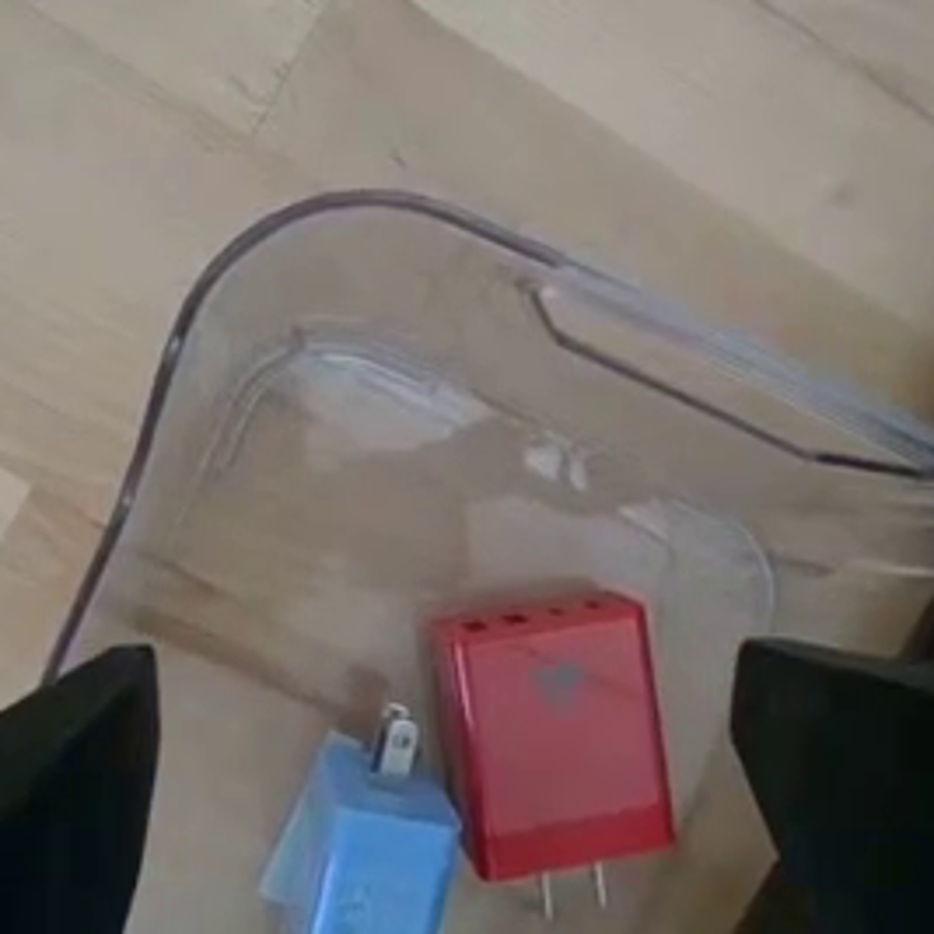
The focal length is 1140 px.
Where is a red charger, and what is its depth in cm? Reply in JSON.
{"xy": [554, 736], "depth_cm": 25.5}
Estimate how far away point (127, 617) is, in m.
0.269
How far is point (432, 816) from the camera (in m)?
0.230
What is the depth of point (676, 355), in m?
0.280
